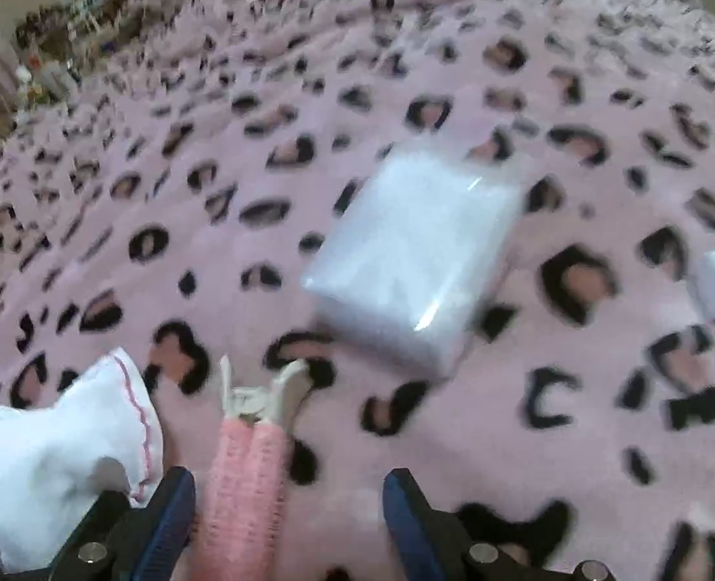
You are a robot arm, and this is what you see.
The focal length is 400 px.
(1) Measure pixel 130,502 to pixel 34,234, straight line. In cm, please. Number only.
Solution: 32.1
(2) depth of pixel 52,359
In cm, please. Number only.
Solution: 18.5
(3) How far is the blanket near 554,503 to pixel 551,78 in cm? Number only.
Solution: 25.0
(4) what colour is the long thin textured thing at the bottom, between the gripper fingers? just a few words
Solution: pink with a pale tip
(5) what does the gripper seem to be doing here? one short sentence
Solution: it seems to be reaching in to pick up small items lying on a soft patterned surface.
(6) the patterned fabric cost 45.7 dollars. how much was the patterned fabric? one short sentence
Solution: it cost 45.7 dollars.
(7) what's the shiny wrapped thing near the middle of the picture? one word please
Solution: packet
